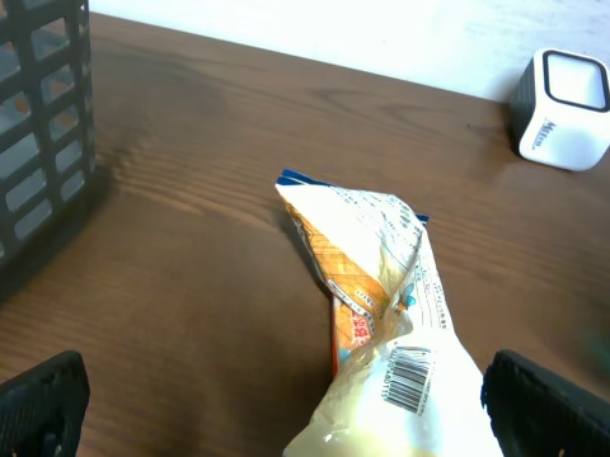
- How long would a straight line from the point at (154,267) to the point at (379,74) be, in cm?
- 42.3 centimetres
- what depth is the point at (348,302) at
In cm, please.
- 26.7 centimetres
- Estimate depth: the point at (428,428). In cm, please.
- 15.7 centimetres
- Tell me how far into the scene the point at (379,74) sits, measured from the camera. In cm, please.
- 56.3 centimetres
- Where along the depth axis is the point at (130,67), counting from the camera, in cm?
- 45.6 centimetres
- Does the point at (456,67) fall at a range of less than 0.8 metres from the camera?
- Yep
